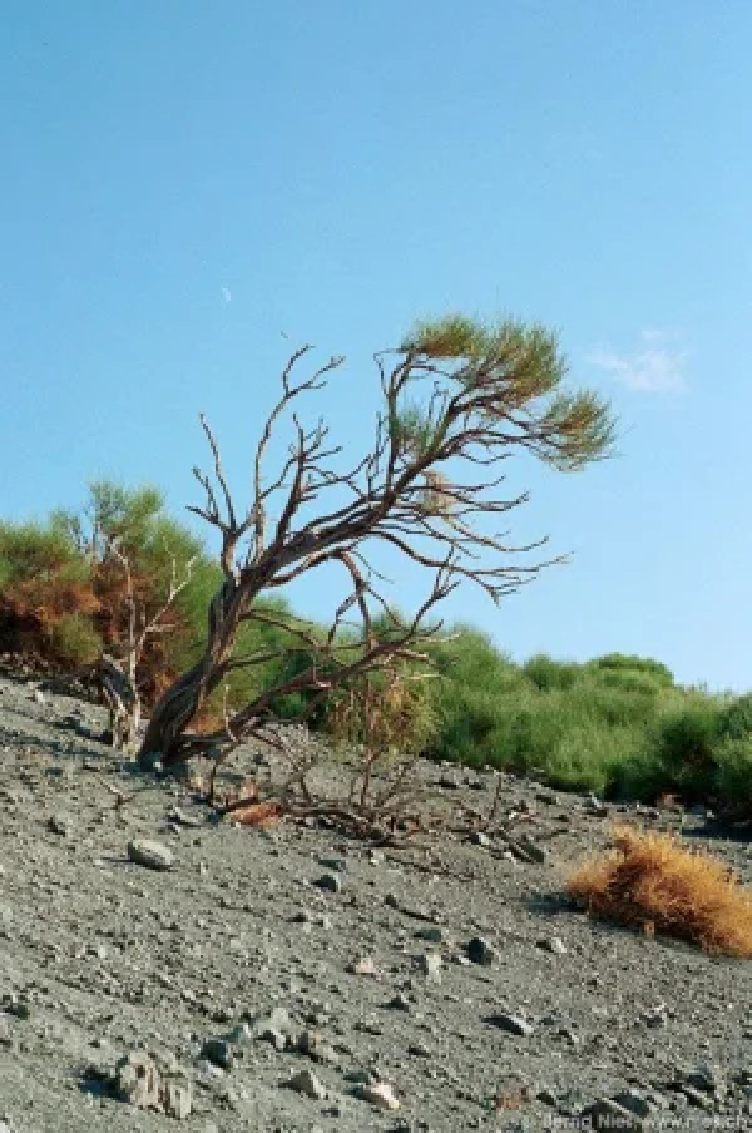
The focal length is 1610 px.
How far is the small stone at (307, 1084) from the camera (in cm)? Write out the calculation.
Edges: (289, 1079), (326, 1095)
True size ≈ 12.5 cm
Size in pixels = √((326 - 289)² + (1095 - 1079)²) = 40 px
Distance from the camera = focal length × true size / size in pixels = 1610 × 12.5 / 40 = 503.1 cm
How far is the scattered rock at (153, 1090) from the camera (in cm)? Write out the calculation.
Edges: (114, 1070), (193, 1094)
True size ≈ 22.5 cm
Size in pixels = √((193 - 114)² + (1094 - 1070)²) = 83 px
Distance from the camera = focal length × true size / size in pixels = 1610 × 22.5 / 83 = 436.4 cm
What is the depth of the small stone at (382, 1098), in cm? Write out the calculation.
Edges: (360, 1090), (398, 1101)
True size ≈ 12.7 cm
Size in pixels = √((398 - 360)² + (1101 - 1090)²) = 40 px
Distance from the camera = focal length × true size / size in pixels = 1610 × 12.7 / 40 = 511.2 cm
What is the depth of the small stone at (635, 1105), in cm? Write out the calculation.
Edges: (616, 1094), (653, 1112)
True size ≈ 14.4 cm
Size in pixels = √((653 - 616)² + (1112 - 1094)²) = 41 px
Distance from the camera = focal length × true size / size in pixels = 1610 × 14.4 / 41 = 565.5 cm
